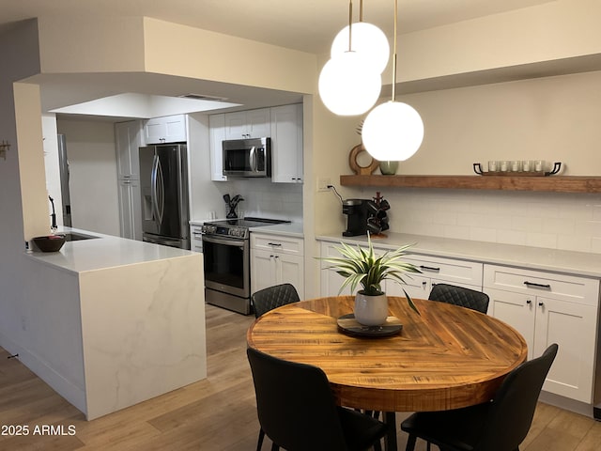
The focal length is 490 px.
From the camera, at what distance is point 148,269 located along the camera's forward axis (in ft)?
10.1

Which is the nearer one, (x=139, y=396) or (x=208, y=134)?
(x=139, y=396)

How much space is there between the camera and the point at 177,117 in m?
5.53

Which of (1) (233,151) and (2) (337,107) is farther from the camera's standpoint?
(1) (233,151)

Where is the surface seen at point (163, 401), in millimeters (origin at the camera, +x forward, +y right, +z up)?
(3098, -870, -1122)

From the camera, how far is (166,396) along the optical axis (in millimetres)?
3176

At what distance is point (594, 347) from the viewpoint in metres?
2.78

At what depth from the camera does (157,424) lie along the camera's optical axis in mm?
2816

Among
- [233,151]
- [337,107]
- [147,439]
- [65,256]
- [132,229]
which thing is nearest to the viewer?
[337,107]

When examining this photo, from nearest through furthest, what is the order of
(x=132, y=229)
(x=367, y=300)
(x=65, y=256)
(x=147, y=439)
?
(x=367, y=300), (x=147, y=439), (x=65, y=256), (x=132, y=229)

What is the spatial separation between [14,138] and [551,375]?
12.7ft

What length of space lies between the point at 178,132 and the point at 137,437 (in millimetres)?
3661

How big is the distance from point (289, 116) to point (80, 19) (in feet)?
6.85

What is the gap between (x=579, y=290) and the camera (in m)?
2.79

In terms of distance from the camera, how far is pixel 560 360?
2920 millimetres

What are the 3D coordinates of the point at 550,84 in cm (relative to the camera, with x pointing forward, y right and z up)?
(340, 175, 99)

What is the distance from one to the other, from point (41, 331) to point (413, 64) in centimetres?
325

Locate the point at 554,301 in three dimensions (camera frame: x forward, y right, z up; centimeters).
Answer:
(290, 151, -45)

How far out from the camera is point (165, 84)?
3500 millimetres

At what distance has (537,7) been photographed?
294 cm

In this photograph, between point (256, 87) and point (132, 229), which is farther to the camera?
point (132, 229)

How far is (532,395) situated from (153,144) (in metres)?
5.21

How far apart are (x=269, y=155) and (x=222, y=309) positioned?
5.45 ft
